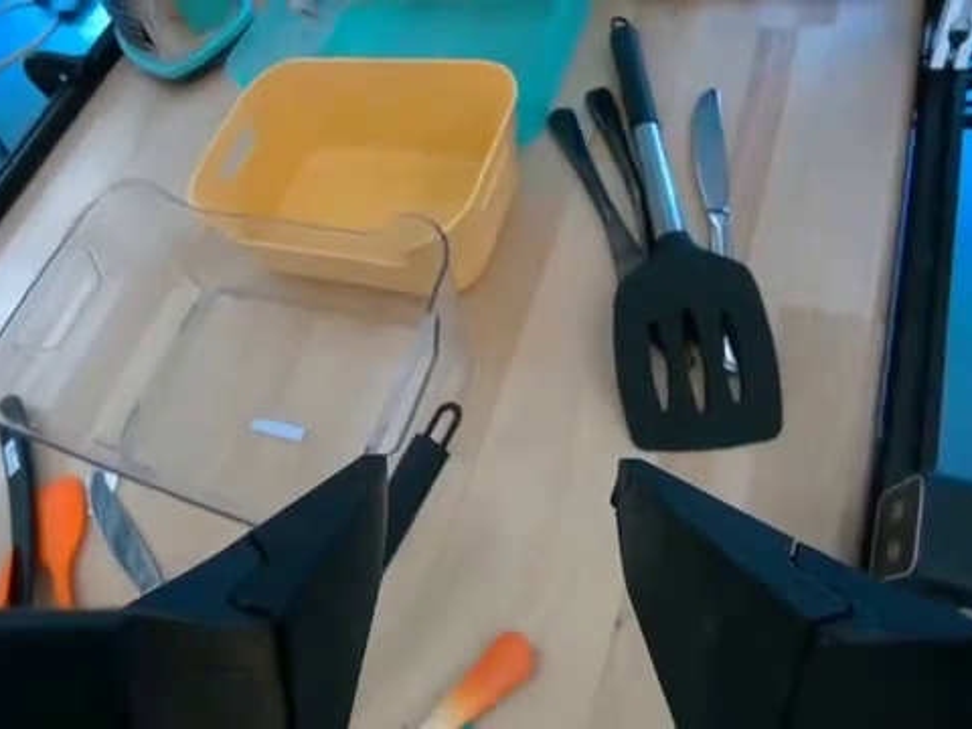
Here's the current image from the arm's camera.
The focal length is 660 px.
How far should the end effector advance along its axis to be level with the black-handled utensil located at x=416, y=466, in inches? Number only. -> 6.4
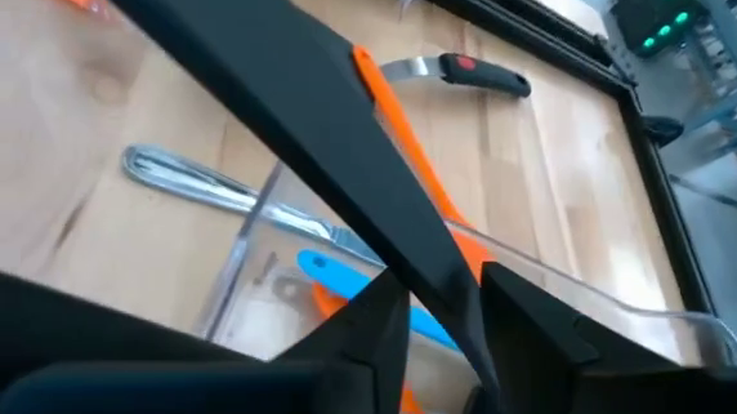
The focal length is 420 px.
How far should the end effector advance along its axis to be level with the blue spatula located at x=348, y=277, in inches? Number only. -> 3.7
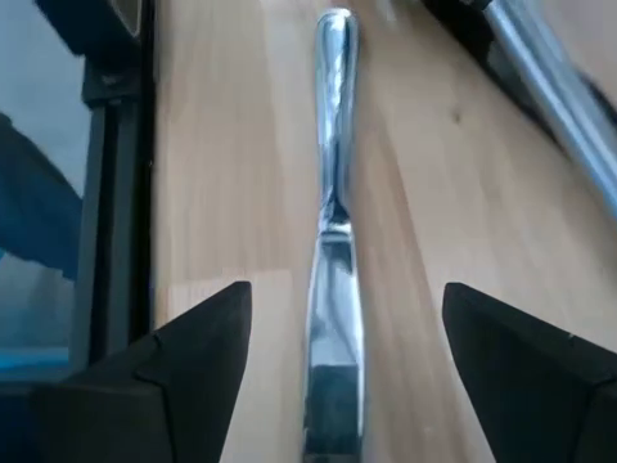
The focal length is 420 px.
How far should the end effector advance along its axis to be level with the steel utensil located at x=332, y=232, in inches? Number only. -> 1.9
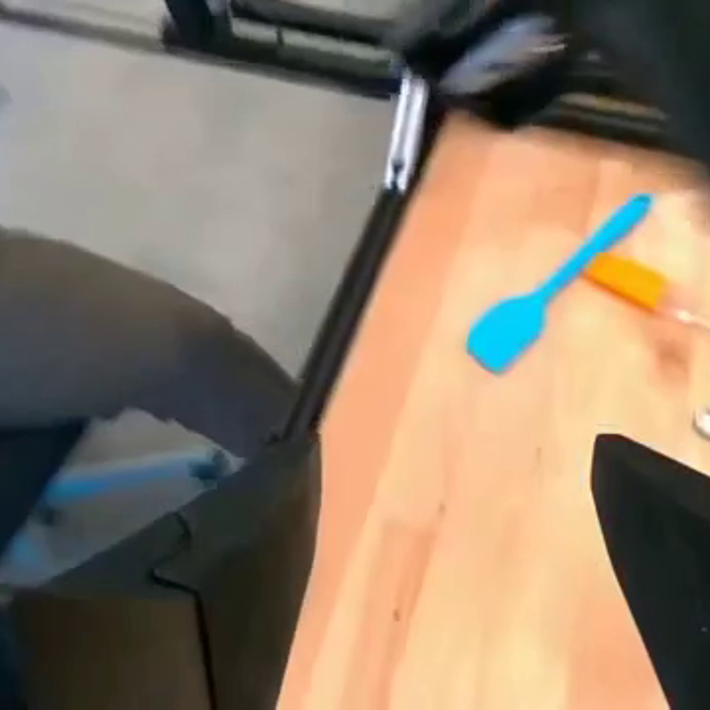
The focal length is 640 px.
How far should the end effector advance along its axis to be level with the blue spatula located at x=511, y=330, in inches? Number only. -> 13.7
